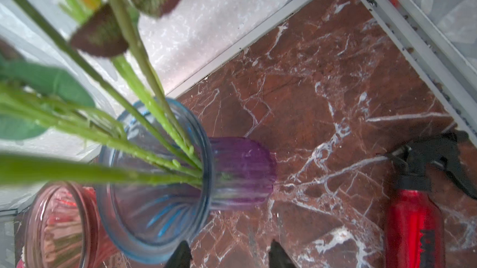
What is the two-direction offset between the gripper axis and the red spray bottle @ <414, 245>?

right 7.8 inches / down 3.5 inches

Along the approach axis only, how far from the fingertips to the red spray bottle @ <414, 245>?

around 2.5 inches

